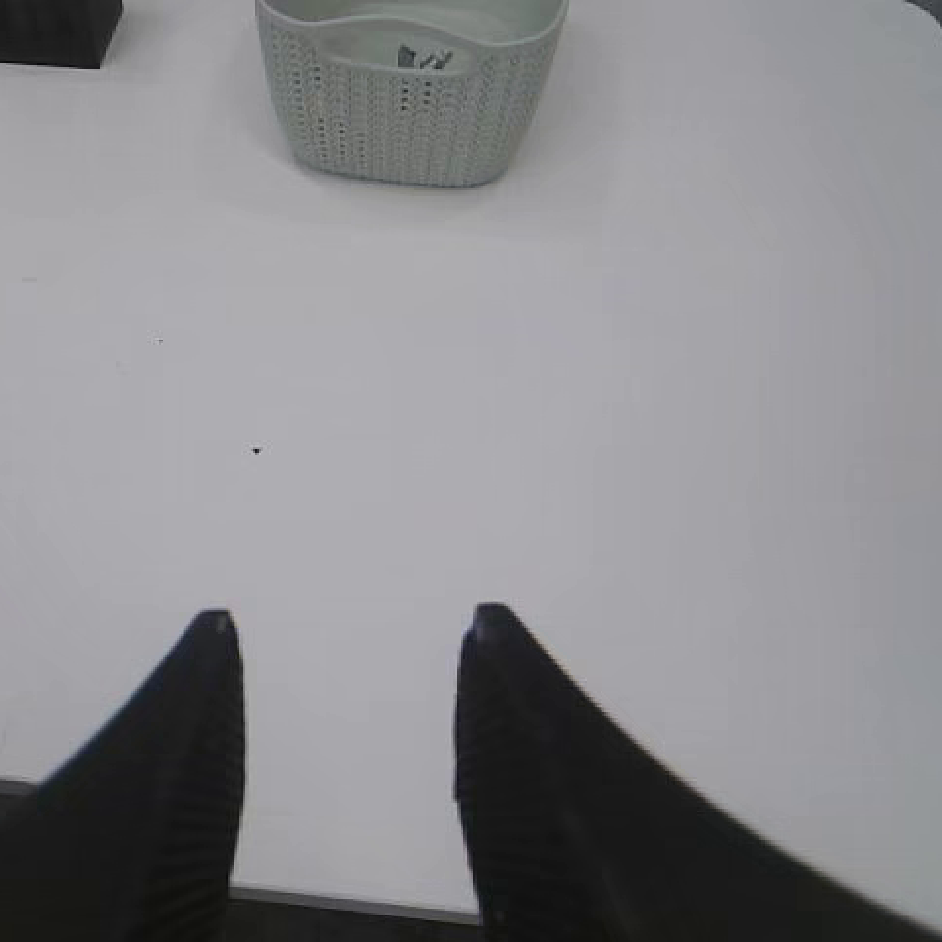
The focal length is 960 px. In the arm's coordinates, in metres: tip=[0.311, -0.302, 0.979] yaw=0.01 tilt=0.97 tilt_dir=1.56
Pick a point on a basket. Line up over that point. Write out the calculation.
Basket: pixel (409, 110)
Going straight down, the gripper lands at: (319, 873)
Gap right in the image ~ 0.044 m
Gap up in the image ~ 0.337 m
Image right, in the arm's axes = (cos(yaw), sin(yaw)) = (cos(0.01), sin(0.01)) = (1.000, 0.010)
Image up, in the arm's axes = (-sin(yaw), cos(yaw)) = (-0.010, 1.000)
Move = gap right * image right + gap up * image up = 0.044 * (1.000, 0.010) + 0.337 * (-0.010, 1.000) = (0.041, 0.337) m
New position = tip + move = (0.311, -0.302) + (0.041, 0.337) = (0.352, 0.035) m
Length of the move = sqrt(0.041**2 + 0.337**2) = 0.339 m
Lined up before the move (within 0.02 m)? 0.339 >= 0.02, so no
